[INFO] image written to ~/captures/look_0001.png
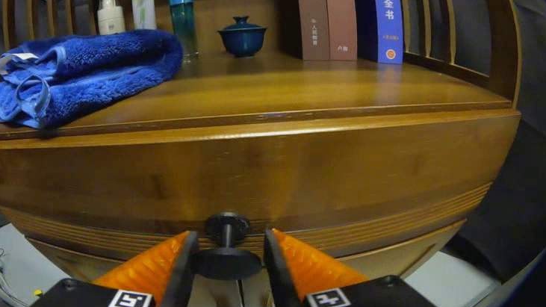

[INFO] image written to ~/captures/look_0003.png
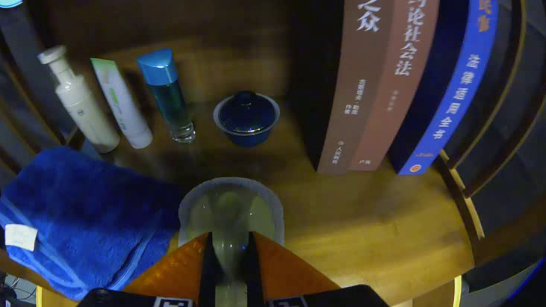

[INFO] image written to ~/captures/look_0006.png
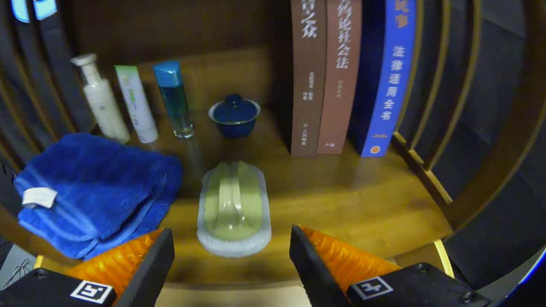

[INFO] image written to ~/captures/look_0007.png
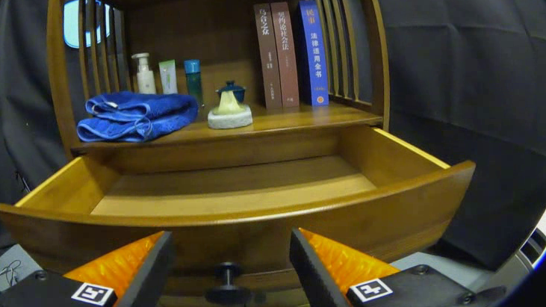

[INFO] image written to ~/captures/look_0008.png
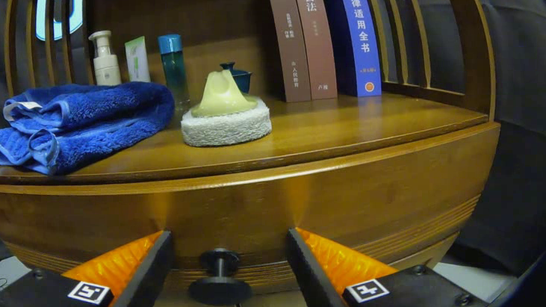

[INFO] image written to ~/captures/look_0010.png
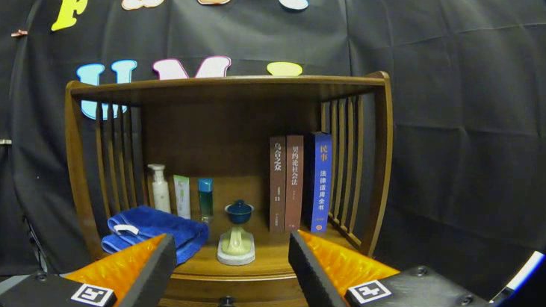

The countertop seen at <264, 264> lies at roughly 433 mm from the camera.
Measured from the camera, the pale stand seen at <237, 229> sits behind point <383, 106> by 92 mm.
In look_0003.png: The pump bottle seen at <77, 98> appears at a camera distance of 212 mm.
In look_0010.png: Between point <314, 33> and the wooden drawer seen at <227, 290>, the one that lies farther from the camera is point <314, 33>.
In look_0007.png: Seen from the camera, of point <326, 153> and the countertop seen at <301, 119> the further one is point <326, 153>.
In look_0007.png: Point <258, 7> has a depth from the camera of 431 mm.
